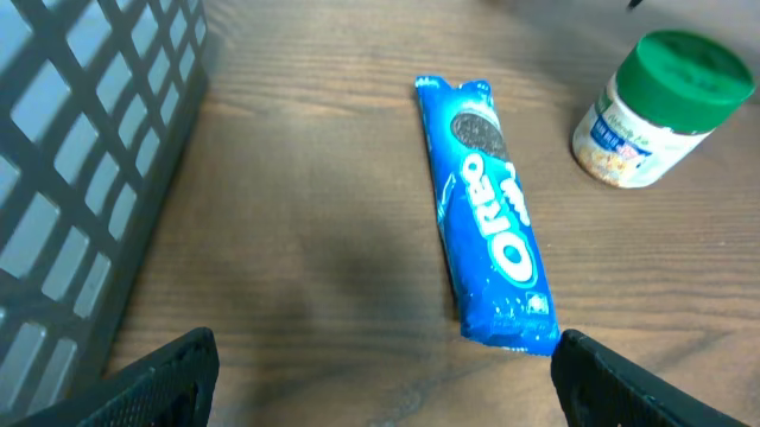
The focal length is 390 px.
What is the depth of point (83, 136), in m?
0.142
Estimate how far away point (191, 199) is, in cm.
24.4
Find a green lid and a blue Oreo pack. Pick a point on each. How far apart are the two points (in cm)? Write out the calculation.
Green lid: at (684, 81), depth ≈ 21.2 cm
Blue Oreo pack: at (507, 314), depth ≈ 19.4 cm
Gap across the image ≈ 16.3 cm
Depth gap = 21.2 - 19.4 = 1.8 cm
Straight-line distance = sqrt(gap across the image^2 + depth gap^2) = sqrt(16.3^2 + 1.8^2) = 16.4 cm
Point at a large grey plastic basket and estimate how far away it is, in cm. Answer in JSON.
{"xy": [103, 76], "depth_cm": 14.9}
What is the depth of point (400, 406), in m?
0.193
